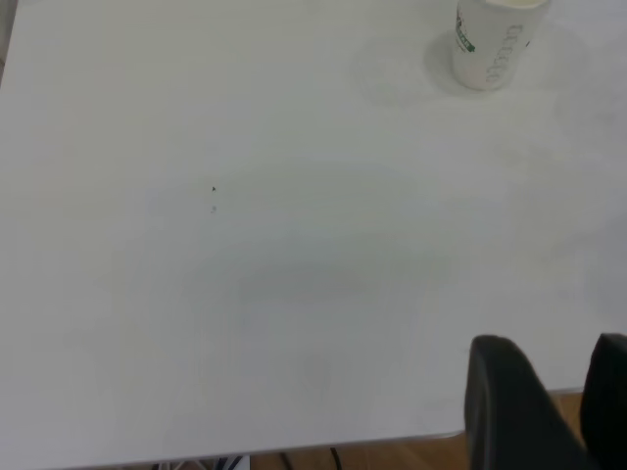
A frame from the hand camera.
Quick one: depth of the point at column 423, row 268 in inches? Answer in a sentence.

The point at column 423, row 268 is at a depth of 20.3 in.

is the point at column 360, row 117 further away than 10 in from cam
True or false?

true

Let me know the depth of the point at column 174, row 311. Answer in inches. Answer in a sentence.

In camera coordinates, the point at column 174, row 311 has a depth of 20.0 in.

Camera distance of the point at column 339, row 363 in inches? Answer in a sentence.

The camera depth at the point at column 339, row 363 is 19.0 in.

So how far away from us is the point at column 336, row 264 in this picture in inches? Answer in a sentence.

Relative to the camera, the point at column 336, row 264 sits at a depth of 20.5 in.

